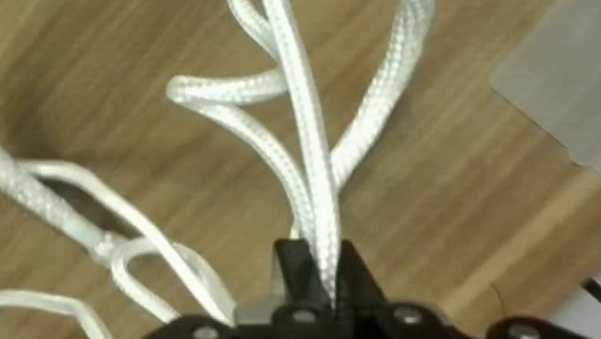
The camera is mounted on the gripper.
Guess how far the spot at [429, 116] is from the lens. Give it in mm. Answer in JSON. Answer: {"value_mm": 353}
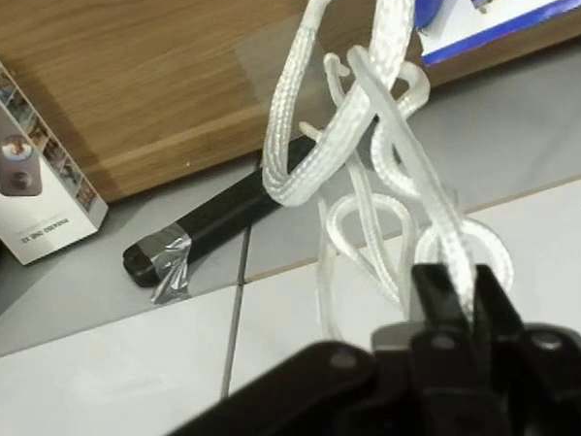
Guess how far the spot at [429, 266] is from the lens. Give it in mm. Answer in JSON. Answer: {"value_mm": 162}
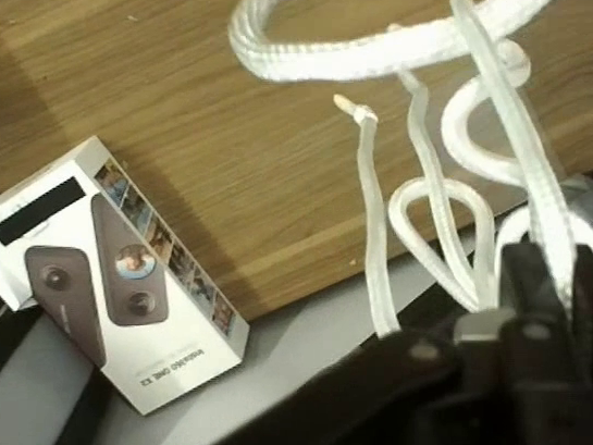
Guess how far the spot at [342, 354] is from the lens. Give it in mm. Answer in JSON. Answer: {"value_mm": 694}
